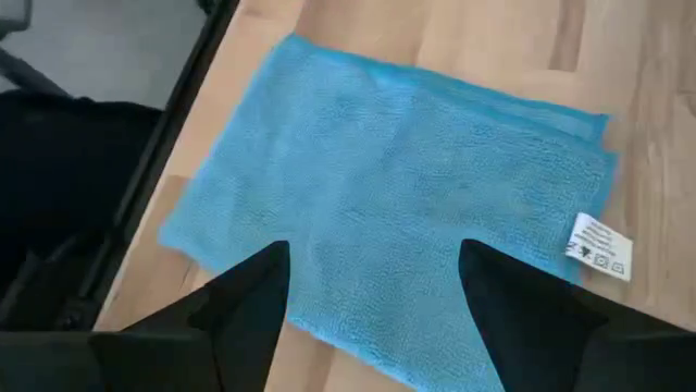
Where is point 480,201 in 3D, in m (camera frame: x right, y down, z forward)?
(0.066, 0.003, 0.173)

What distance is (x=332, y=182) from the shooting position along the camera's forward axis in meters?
0.192

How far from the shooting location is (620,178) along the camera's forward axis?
0.164 metres

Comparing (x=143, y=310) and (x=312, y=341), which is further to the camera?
(x=143, y=310)

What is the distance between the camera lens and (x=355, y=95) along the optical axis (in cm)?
20.5

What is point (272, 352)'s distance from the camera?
0.087 meters

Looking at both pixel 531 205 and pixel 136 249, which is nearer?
pixel 531 205

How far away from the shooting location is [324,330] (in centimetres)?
16.9

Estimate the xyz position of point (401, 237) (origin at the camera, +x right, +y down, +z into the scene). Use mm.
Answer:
(28, 21, 176)

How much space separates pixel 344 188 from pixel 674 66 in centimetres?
17.5

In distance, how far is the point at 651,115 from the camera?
0.169m

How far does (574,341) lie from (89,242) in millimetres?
241

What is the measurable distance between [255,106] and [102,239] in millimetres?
122

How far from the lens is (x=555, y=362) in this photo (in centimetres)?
6.6

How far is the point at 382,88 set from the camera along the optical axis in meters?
0.202

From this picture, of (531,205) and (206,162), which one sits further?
(206,162)

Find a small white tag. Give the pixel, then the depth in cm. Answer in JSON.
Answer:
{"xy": [600, 247], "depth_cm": 15.5}

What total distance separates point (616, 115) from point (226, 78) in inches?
8.80
